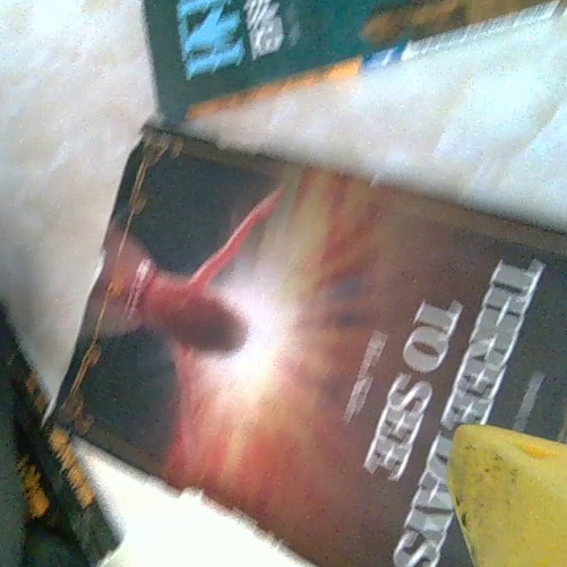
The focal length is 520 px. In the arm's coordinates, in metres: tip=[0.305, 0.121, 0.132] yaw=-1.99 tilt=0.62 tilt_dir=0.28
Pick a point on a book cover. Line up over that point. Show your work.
Book cover: at (251, 13)
Going straight down, the gripper lands at: (333, 353)
Gap right in the image ≈ -0.033 m
Gap up in the image ≈ 0.136 m
Image right, in the arm's axes = (cos(yaw), sin(yaw)) = (cos(-1.99), sin(-1.99)) = (-0.407, -0.913)
Image up, in the arm's axes = (-sin(yaw), cos(yaw)) = (0.913, -0.407)
Move = gap right × image right + gap up × image up = -0.033 × (-0.407, -0.913) + 0.136 × (0.913, -0.407) = (0.138, -0.025) m
New position = tip + move = (0.305, 0.121) + (0.138, -0.025) = (0.443, 0.096) m
Length of the move = √(0.138² + (-0.025)²) = 0.140 m
Lined up to begin with (within 0.02 m)? 0.140 ≥ 0.02, so no
